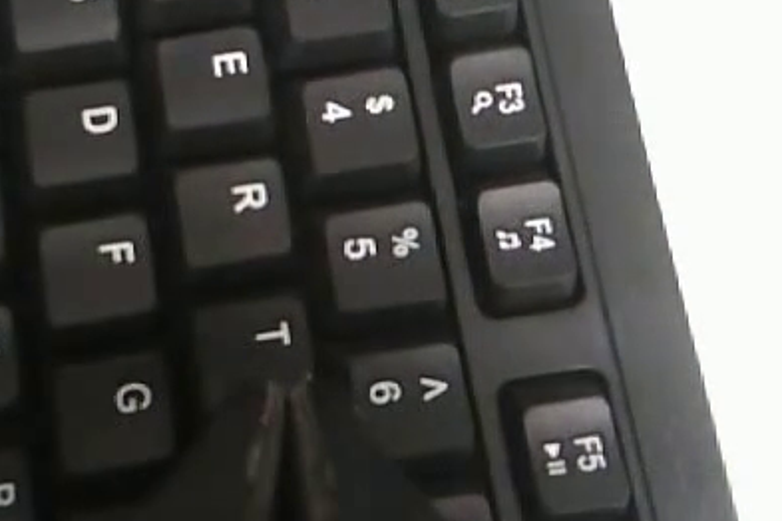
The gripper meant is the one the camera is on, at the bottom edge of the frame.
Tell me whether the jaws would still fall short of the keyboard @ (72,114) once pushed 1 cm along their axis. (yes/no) yes
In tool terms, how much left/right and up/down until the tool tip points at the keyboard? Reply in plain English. The gripper is lined up with the keyboard once it moves 2.9 cm to the left and 4.1 cm up.
